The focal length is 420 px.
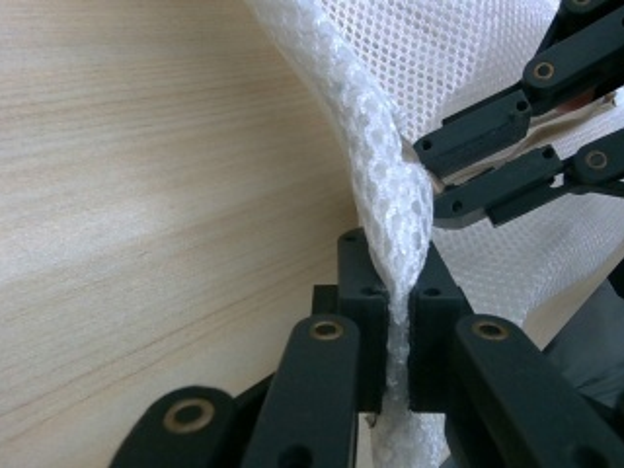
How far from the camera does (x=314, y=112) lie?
0.566 ft

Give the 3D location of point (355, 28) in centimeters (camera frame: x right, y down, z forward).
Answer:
(1.9, -8.9, 18.2)

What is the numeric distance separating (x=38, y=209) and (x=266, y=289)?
6.4 cm

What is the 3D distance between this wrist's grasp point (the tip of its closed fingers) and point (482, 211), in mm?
37

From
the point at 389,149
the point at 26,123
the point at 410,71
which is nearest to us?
the point at 389,149

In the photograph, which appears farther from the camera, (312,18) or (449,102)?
(449,102)

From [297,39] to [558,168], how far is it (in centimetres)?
8.0

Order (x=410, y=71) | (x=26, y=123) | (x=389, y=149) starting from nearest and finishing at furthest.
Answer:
(x=389, y=149)
(x=26, y=123)
(x=410, y=71)

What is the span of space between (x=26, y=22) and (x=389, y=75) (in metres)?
0.13

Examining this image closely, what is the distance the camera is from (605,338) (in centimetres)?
31.5

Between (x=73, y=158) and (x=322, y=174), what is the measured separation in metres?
0.08

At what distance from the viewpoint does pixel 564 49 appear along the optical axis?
0.378 ft

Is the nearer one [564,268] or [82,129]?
[82,129]

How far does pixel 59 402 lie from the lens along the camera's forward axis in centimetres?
10.1

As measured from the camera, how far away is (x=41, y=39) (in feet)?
0.42

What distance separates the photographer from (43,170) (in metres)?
0.12

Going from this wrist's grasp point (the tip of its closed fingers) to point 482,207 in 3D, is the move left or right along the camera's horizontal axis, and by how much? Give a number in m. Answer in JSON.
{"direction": "right", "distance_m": 0.031}

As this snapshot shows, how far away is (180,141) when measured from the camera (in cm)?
13.8

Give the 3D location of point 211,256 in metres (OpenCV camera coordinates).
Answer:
(-0.030, 0.007, 0.131)

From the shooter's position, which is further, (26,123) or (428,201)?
(26,123)

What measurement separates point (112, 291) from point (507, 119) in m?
0.12

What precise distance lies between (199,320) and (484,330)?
0.08 m

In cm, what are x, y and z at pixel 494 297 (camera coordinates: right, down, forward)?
(7.9, 2.7, 17.6)

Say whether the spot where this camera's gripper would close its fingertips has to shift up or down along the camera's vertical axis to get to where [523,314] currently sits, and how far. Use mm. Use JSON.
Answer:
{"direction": "down", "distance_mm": 30}

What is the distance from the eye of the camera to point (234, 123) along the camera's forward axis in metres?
0.15

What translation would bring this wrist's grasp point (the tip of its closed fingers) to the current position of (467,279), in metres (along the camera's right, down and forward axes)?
(0.045, 0.013, 0.061)

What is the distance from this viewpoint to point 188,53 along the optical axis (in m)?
0.15
